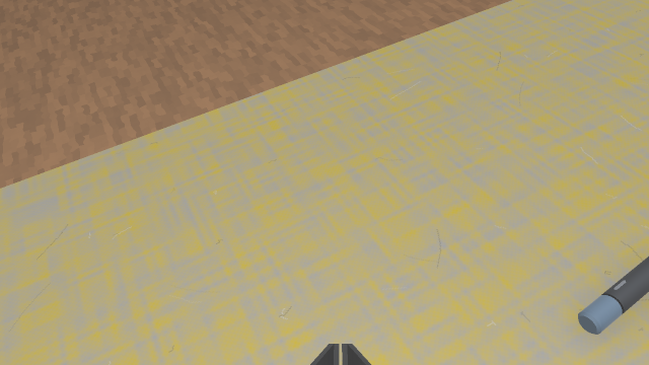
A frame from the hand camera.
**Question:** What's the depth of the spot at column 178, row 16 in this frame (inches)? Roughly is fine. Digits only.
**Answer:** 99

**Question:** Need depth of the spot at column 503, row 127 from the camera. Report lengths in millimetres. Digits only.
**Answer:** 276

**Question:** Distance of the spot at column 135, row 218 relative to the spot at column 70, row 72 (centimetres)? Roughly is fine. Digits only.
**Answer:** 228

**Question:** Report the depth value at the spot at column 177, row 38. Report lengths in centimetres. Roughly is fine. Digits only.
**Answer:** 236

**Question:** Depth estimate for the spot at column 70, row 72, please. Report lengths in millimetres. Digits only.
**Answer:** 2229

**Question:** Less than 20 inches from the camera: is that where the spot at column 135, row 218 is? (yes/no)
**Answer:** Yes

